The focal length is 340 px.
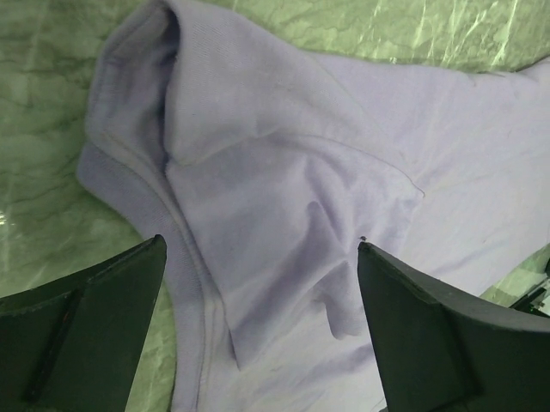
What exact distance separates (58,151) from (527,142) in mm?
468

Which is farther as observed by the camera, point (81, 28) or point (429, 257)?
point (429, 257)

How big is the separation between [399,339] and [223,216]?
12.0cm

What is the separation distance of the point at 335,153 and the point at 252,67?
0.081m

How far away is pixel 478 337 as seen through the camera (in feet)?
0.201

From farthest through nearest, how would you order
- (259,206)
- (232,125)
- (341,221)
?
(341,221), (259,206), (232,125)

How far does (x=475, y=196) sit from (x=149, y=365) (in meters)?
0.363

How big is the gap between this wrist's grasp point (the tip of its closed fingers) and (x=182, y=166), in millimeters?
56

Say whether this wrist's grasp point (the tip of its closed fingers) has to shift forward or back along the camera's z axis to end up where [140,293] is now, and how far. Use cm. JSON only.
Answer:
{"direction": "back", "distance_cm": 2.7}

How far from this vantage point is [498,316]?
73 millimetres

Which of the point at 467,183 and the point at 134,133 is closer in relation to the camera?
the point at 134,133

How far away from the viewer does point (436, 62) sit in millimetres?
250

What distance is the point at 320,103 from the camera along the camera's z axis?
17.7 cm

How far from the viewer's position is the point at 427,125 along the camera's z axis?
26.0 cm

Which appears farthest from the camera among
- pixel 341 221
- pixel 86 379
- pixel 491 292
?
pixel 491 292

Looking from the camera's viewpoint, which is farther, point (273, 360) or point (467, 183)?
point (467, 183)

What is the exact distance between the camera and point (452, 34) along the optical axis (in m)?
0.248

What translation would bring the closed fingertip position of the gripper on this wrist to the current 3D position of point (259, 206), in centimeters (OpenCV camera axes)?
(-0.3, -1.9, 5.7)

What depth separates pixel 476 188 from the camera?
1.201 feet

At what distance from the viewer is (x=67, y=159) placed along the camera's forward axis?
0.140m

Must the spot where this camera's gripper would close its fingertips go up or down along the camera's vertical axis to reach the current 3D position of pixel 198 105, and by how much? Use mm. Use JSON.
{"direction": "up", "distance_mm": 60}

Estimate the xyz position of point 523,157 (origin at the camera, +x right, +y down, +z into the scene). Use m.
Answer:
(0.305, -0.062, 0.406)

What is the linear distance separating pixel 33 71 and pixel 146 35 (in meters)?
0.044

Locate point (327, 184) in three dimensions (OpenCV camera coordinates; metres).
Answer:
(0.036, -0.016, 0.225)

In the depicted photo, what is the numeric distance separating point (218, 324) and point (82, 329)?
0.478 feet

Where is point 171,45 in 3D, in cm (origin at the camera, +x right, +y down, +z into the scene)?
(-4.1, -6.5, 13.3)

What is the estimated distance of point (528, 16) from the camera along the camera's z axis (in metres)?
0.297
